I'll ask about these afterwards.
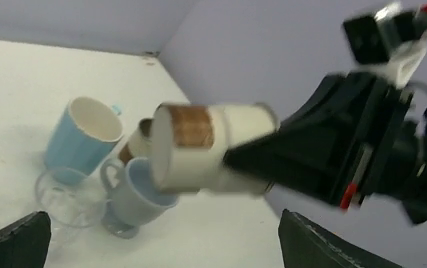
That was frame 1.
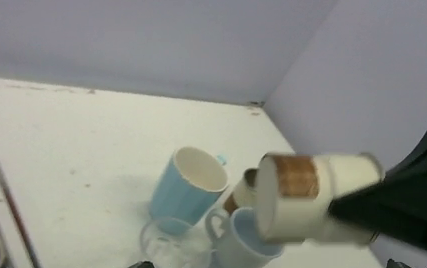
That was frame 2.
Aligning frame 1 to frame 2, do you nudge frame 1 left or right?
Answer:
right
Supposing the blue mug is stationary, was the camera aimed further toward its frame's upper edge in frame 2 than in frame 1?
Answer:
yes
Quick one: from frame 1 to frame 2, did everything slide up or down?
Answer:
down
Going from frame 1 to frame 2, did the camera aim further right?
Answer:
no
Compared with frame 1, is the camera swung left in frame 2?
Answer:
yes
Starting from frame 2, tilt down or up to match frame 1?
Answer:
down
